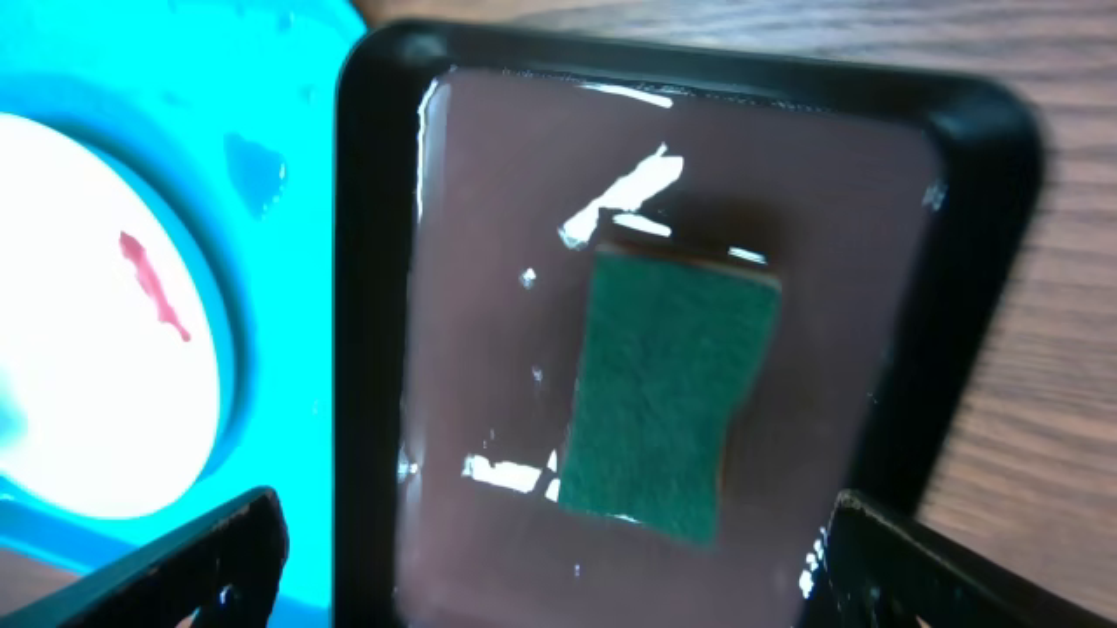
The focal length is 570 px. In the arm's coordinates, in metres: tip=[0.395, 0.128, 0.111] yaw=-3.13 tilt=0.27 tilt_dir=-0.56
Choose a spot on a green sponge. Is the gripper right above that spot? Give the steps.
Green sponge: pixel (681, 321)
Going straight down, the gripper lands at: (620, 342)
Offset right in the image ~ 0.018 m
Offset up in the image ~ 0.009 m
Image right, in the arm's axes = (cos(yaw), sin(yaw)) = (cos(-3.13), sin(-3.13)) = (-1.000, -0.012)
Image up, in the arm's axes = (-sin(yaw), cos(yaw)) = (0.012, -1.000)
Move = offset right * image right + offset up * image up = 0.018 * (-1.000, -0.012) + 0.009 * (0.012, -1.000) = (-0.018, -0.009) m
Target = tip + move = (0.395, 0.128) + (-0.018, -0.009) = (0.377, 0.119) m
Length of the move = sqrt((-0.018)**2 + (-0.009)**2) = 0.02012 m
Lined up (within 0.02 m)? 0.02012 >= 0.02, so no
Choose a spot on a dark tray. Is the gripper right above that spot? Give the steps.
Dark tray: pixel (971, 119)
Going straight down, the gripper lands at: (620, 342)
Offset right in the image ~ 0.090 m
Offset up in the image ~ 0.069 m
Image right, in the arm's axes = (cos(yaw), sin(yaw)) = (cos(-3.13), sin(-3.13)) = (-1.000, -0.012)
Image up, in the arm's axes = (-sin(yaw), cos(yaw)) = (0.012, -1.000)
Move = offset right * image right + offset up * image up = 0.090 * (-1.000, -0.012) + 0.069 * (0.012, -1.000) = (-0.089, -0.070) m
Target = tip + move = (0.395, 0.128) + (-0.089, -0.070) = (0.306, 0.058) m
Length of the move = sqrt((-0.089)**2 + (-0.070)**2) = 0.113 m
Lined up (within 0.02 m)? 0.113 >= 0.02, so no
